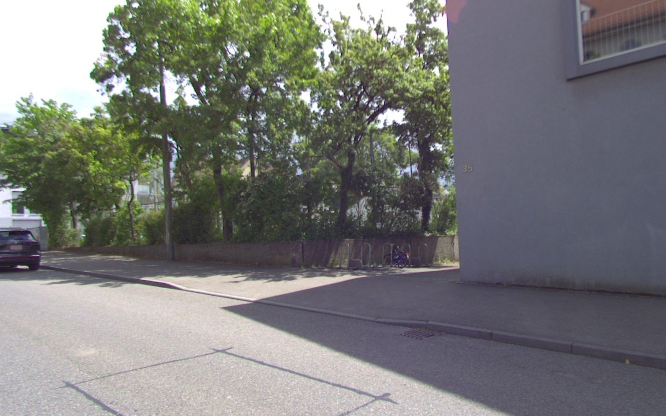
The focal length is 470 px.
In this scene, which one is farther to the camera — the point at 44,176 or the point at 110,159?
the point at 44,176

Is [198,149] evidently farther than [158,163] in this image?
No

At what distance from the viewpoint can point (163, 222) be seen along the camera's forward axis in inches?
848

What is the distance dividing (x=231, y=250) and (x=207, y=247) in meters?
1.61

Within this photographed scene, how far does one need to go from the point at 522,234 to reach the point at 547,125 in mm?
2203

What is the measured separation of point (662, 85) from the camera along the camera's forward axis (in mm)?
7862

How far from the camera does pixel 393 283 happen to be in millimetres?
10332

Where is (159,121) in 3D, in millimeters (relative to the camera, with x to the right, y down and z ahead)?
(-7043, -3418, 19542)

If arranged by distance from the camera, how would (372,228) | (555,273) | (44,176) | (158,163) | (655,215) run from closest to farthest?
(655,215), (555,273), (372,228), (158,163), (44,176)

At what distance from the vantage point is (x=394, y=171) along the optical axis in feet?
61.6

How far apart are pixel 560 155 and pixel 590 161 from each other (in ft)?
1.85

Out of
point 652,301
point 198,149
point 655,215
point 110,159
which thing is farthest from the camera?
point 110,159

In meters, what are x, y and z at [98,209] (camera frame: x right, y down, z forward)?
(-13.75, 0.12, 28.28)

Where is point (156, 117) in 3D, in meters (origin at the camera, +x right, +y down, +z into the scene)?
(-7.16, -3.58, 19.44)

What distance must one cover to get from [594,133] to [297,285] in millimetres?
6883

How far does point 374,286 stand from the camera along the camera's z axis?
33.0ft

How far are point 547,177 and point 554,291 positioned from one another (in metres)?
2.27

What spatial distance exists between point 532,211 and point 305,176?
8.64 m

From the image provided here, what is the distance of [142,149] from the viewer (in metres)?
23.2

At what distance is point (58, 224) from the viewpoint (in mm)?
31478

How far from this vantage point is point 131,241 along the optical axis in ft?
81.7

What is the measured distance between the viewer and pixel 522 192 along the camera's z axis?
950cm

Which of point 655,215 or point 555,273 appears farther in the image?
point 555,273
